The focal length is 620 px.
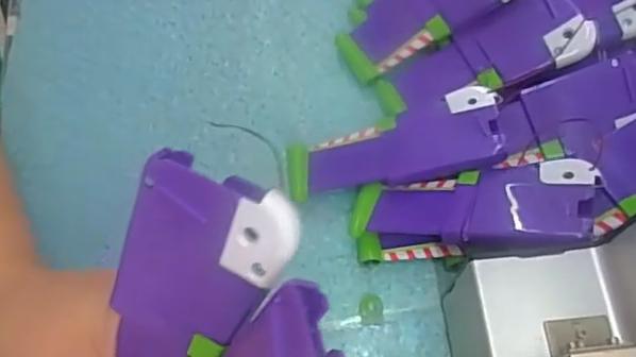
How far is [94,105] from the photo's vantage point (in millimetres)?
387

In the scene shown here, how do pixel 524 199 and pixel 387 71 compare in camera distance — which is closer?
pixel 524 199

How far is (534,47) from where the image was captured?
0.347 meters

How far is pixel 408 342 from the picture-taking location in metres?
0.322

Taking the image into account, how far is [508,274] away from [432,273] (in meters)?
0.072

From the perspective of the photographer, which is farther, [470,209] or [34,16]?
[34,16]

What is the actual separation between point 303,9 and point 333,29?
0.031 meters

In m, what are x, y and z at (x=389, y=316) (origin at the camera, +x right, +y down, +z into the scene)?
(0.038, 0.072, 0.325)

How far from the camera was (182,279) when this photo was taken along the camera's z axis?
200 millimetres

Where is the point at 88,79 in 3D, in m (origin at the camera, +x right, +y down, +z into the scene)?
(-0.145, -0.063, 0.393)

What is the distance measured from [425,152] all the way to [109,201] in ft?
0.600

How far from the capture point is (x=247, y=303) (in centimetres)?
19.5

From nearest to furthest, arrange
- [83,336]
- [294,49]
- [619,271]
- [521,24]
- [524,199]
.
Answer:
1. [83,336]
2. [619,271]
3. [524,199]
4. [521,24]
5. [294,49]

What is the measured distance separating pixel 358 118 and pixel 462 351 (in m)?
0.143

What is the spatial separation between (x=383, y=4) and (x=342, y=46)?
0.035m

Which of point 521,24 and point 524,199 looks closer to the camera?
point 524,199

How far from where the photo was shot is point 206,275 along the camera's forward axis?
0.196 metres

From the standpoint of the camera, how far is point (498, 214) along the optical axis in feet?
0.996

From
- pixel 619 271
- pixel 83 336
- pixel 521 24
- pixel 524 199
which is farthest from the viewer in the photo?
pixel 521 24

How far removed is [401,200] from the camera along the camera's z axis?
32.8 cm

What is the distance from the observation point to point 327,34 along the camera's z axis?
1.280 ft

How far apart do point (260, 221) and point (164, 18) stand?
276 mm

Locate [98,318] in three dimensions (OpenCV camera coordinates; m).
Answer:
(-0.077, 0.049, 0.218)
